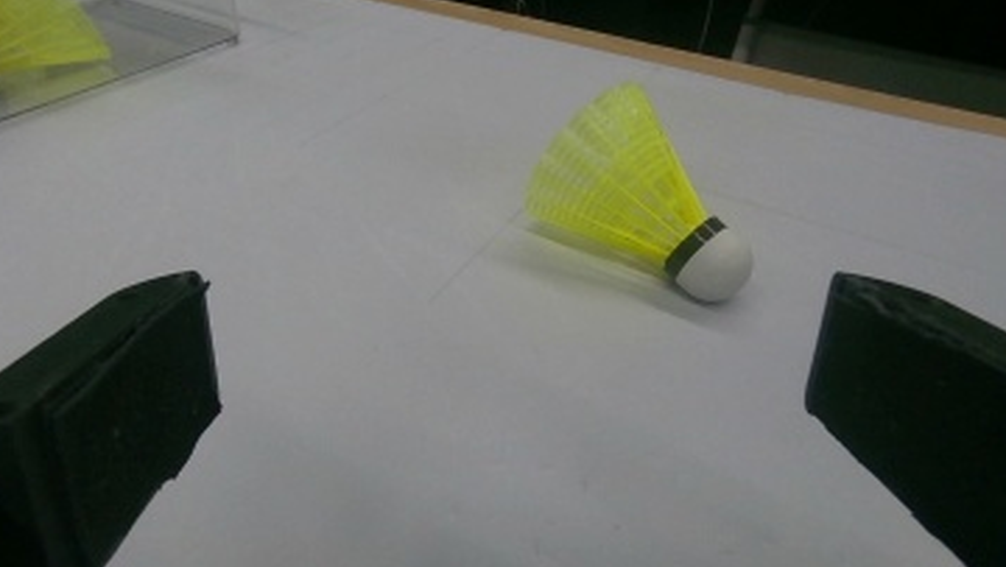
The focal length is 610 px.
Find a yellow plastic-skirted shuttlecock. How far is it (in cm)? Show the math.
Pixel: (610, 191)
Edge pixels: (569, 127), (677, 284)
Size in pixels = √((677 - 569)² + (284 - 127)²) = 191 px
True size ≈ 6.8 cm
Distance from the camera = focal length · true size / size in pixels = 610 · 6.8 / 191 = 21.7 cm
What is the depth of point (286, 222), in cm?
25.2
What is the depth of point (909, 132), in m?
0.342
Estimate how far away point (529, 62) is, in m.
0.402
